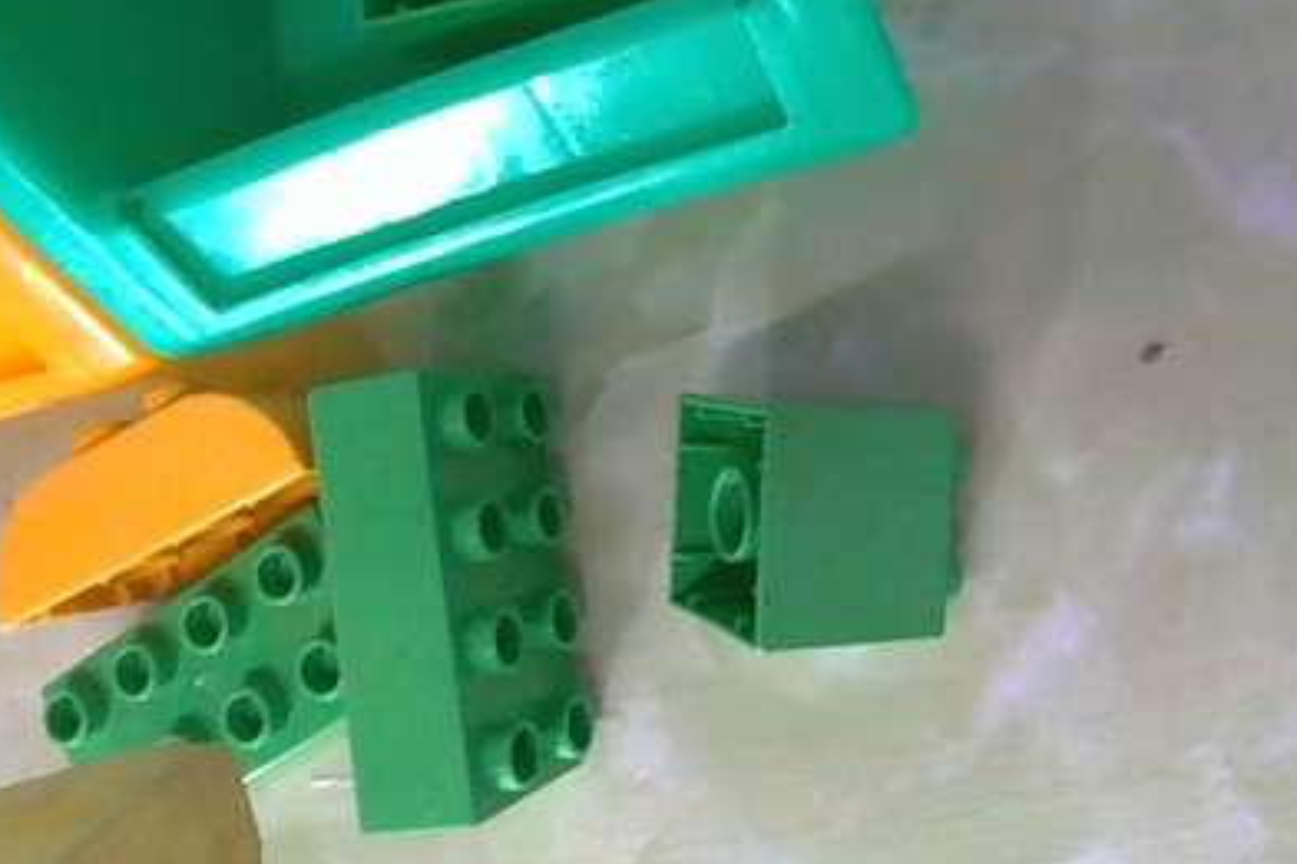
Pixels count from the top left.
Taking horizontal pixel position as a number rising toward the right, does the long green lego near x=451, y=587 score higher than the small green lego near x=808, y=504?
no

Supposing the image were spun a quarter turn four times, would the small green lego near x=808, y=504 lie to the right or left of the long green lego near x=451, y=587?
right

